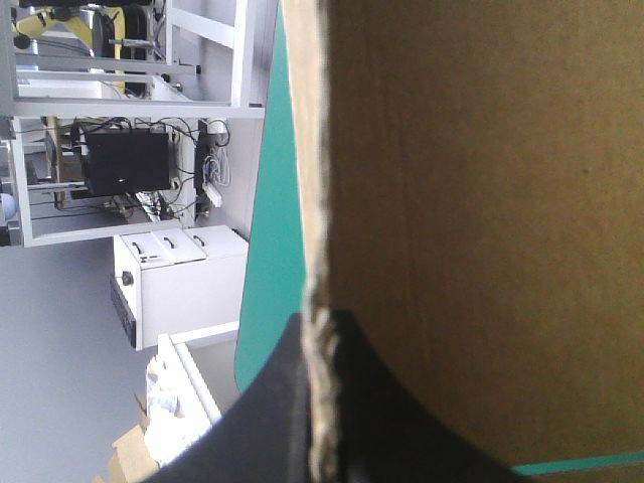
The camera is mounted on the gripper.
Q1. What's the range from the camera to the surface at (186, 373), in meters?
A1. Looking through the camera, the surface at (186, 373) is about 1.696 m away.

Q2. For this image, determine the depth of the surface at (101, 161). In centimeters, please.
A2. The surface at (101, 161) sits 318.9 cm from the camera.

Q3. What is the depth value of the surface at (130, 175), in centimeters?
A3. From the viewpoint of this photo, the surface at (130, 175) is 331.0 cm away.

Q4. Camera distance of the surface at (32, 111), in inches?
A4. The surface at (32, 111) has a depth from the camera of 81.8 in.

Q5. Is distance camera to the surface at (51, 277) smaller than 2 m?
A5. No.

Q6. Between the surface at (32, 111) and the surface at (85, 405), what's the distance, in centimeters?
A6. Measured point to point, the surface at (32, 111) and the surface at (85, 405) are 147.0 cm apart.

